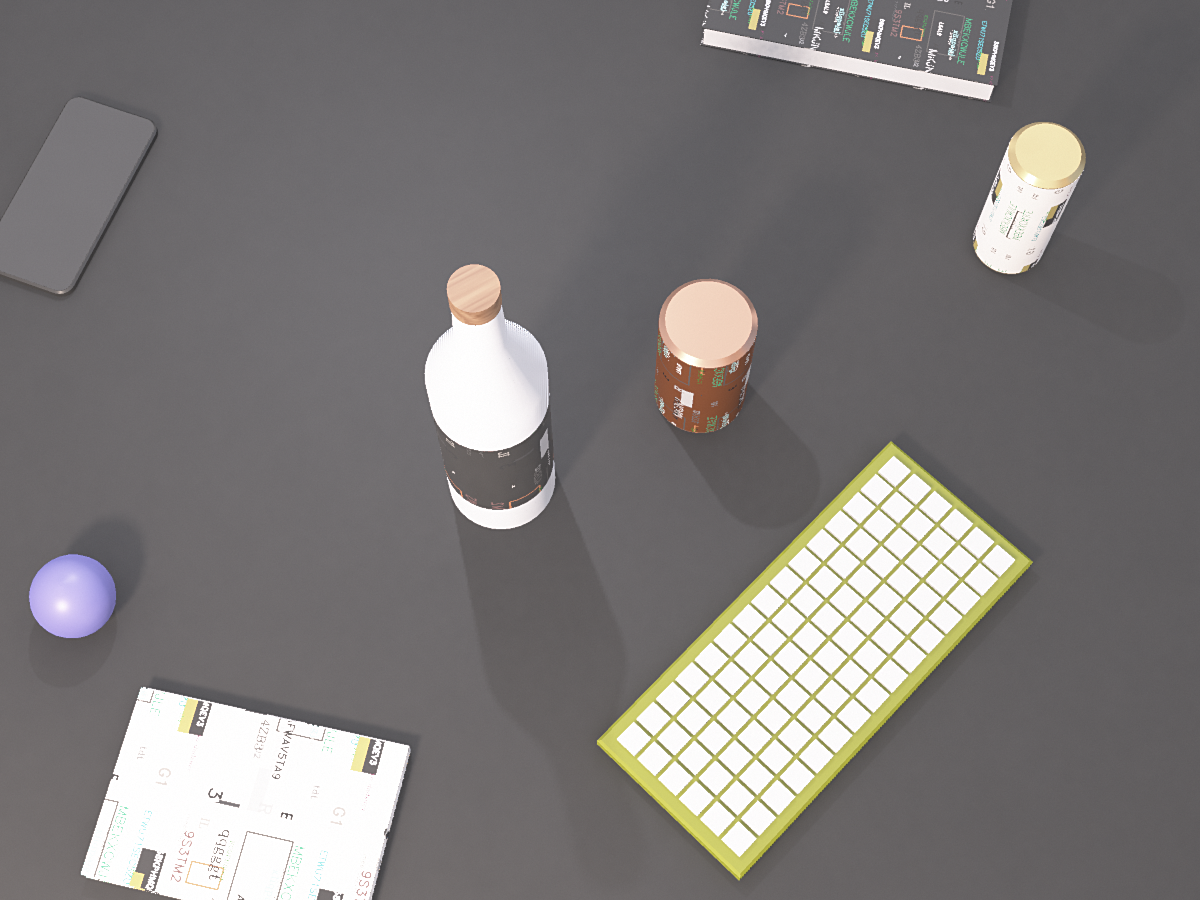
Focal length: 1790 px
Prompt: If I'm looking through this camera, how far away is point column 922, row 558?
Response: The camera is separated from point column 922, row 558 by 1.24 meters.

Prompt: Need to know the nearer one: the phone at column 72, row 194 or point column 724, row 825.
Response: Out of the phone at column 72, row 194 and point column 724, row 825, closest to the camera is point column 724, row 825.

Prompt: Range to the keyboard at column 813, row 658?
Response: In camera coordinates, the keyboard at column 813, row 658 has a depth of 1.21 meters.

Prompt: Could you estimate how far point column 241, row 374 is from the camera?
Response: Point column 241, row 374 appears at a camera distance of 1.31 meters.

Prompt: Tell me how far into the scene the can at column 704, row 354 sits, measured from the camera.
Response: The can at column 704, row 354 is at a depth of 1.18 meters.

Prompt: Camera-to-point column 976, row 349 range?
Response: The distance from the camera to point column 976, row 349 is 1.31 meters.

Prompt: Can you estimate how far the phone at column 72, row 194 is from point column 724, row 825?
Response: Going straight from point column 724, row 825 to the phone at column 72, row 194 covers 0.68 meters.

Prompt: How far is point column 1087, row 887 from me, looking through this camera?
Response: As far as I can tell, point column 1087, row 887 is 1.17 meters from the camera.

